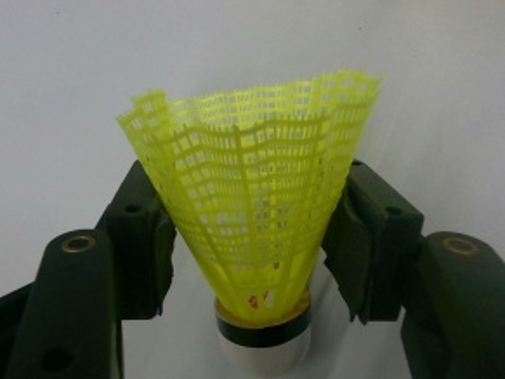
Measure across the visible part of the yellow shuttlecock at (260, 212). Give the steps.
Physical size ≈ 6.4 cm
Endpoints: (247, 89), (273, 326)
Size in pixels = √((273 - 247)² + (326 - 89)²) = 238 px
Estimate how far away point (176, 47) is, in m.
0.161
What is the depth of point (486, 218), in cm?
10.8
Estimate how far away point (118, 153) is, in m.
0.158
